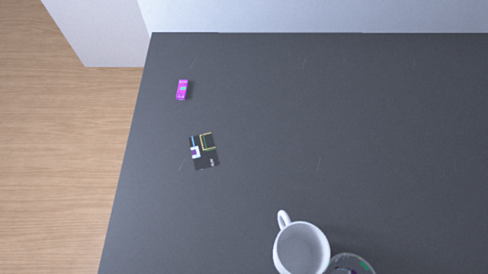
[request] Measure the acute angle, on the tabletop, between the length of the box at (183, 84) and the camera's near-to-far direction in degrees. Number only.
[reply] 2
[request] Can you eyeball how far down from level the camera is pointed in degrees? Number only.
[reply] 60
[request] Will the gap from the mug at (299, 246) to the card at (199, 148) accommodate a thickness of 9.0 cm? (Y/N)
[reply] Y
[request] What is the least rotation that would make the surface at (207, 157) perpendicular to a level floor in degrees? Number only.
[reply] 90
